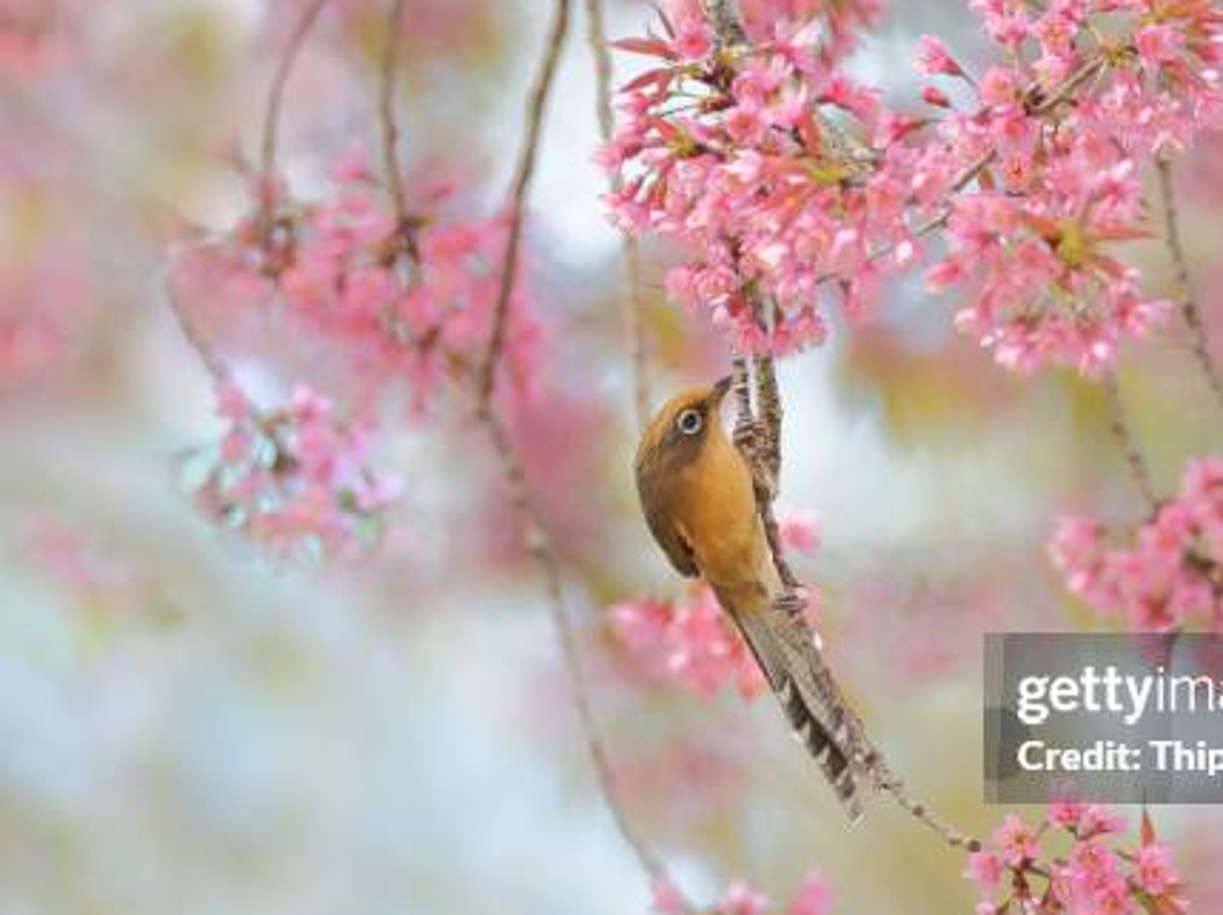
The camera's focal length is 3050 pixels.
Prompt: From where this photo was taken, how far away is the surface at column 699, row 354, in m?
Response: 1.967

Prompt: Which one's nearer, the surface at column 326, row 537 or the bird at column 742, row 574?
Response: bird at column 742, row 574

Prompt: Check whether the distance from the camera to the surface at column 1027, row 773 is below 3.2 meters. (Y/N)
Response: Y

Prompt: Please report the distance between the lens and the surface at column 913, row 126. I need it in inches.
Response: 43.2

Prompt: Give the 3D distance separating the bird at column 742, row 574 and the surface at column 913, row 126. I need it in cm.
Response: 28.1

